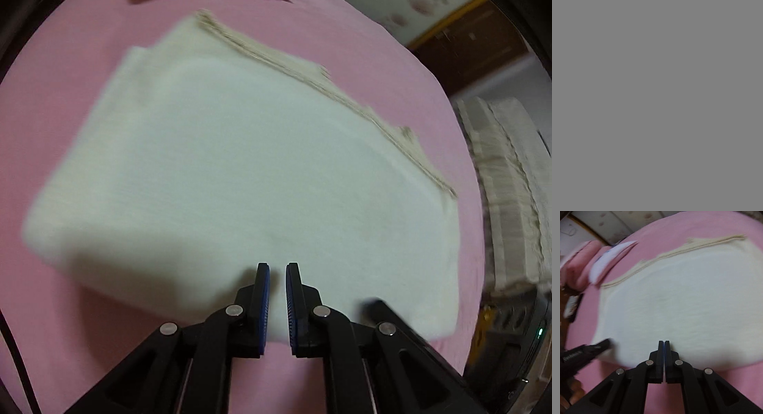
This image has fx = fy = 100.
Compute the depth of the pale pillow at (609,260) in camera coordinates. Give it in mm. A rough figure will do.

480

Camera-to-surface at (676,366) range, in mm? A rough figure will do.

74

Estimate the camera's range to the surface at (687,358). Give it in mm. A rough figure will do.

131

